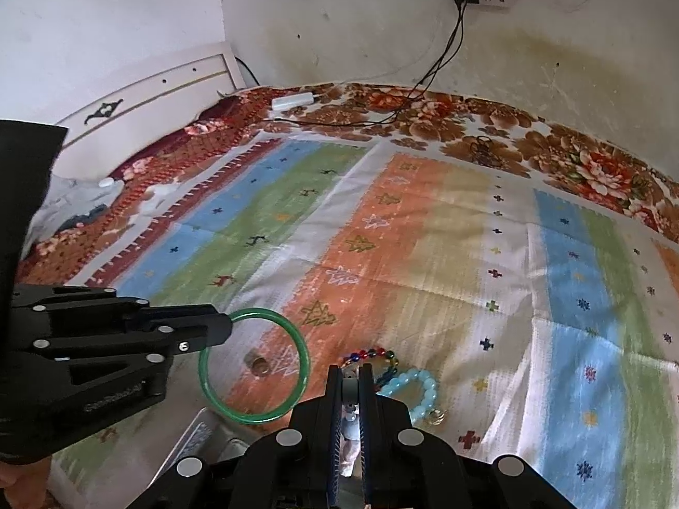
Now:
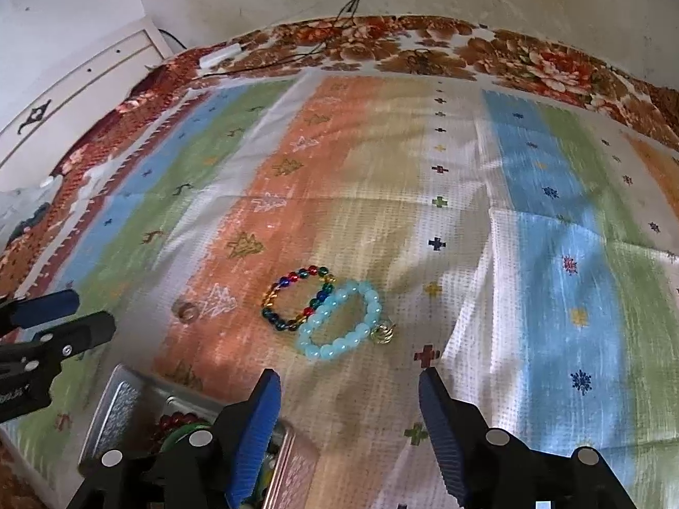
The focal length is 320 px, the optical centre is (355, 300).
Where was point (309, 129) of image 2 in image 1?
[380, 208]
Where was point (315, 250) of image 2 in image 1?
[383, 333]
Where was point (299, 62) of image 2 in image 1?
[369, 128]
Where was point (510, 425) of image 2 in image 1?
hidden
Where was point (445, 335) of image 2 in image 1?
[485, 424]
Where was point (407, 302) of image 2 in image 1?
[458, 392]
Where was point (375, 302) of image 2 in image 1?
[432, 389]
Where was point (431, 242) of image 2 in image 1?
[482, 343]
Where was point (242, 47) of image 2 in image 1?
[314, 97]
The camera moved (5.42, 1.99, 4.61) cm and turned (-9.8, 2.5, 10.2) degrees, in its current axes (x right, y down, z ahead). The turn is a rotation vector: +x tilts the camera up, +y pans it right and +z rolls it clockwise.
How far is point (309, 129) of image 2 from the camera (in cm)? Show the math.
In image 1: (380, 208)
Lens distortion: too large to triangulate
Estimated depth ≈ 43.0 cm
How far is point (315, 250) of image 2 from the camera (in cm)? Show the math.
In image 1: (383, 333)
Lens distortion: small
Without the rotation = (383, 333) rotated by (9.8, -2.5, -10.2) degrees = (369, 274)
Shift in x = 369 − 315 = 54 px
Pixels from centre = 369 − 355 = 14 px
Depth = (focal length × move right − pixels from centre × move ahead) / shift = (320 × 5.42 − 14 × 4.61) / 54 = (1734.4 − 64.54) / 54 = 1669.86 / 54 = 30.9 cm
